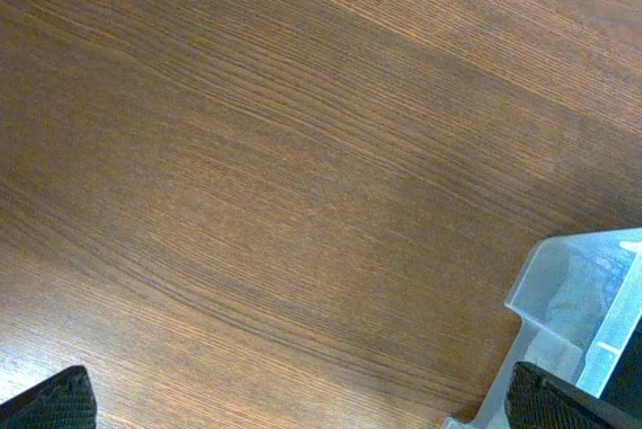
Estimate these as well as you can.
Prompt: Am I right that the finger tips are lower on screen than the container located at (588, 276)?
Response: Yes.

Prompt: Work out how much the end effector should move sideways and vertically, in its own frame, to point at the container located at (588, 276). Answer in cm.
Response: In the tool frame, pointing the fingers straight at the container located at (588, 276) calls for a shift of 19.3cm right and 7.7cm down.

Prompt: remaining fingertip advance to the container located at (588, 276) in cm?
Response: The forward offset of the container located at (588, 276) from the gripper's fingertips along the approach axis is 17.4cm.

